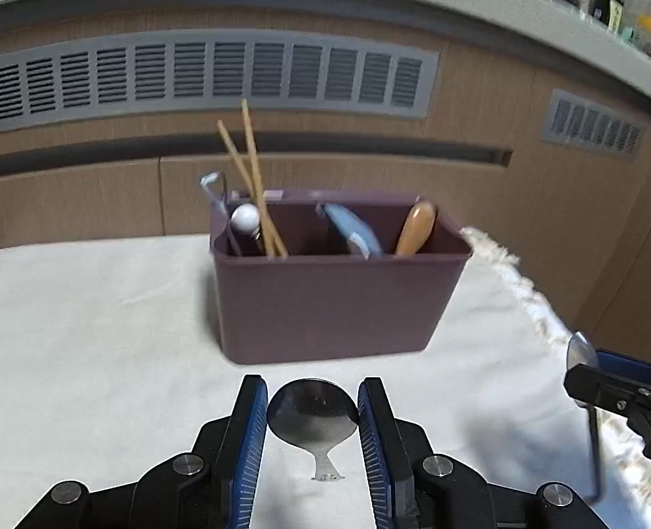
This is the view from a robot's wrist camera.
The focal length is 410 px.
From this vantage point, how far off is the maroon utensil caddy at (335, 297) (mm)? 275
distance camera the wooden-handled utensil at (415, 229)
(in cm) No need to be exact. 32
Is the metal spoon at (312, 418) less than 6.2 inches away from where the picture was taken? Yes
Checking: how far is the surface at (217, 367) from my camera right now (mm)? 296
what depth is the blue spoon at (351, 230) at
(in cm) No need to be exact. 28
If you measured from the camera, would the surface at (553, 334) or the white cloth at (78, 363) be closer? white cloth at (78, 363)
